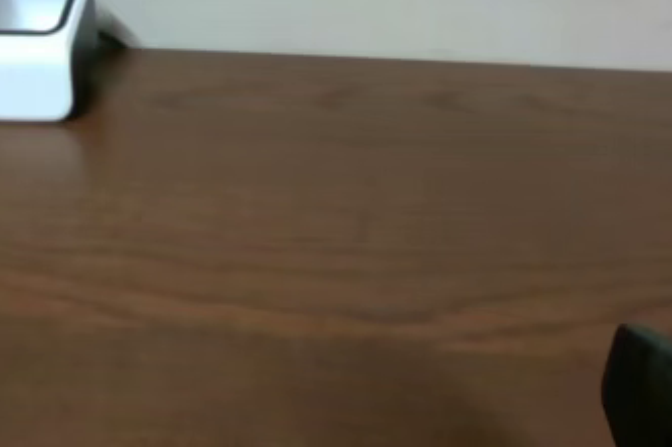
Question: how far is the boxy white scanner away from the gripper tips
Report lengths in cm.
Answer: 42.6

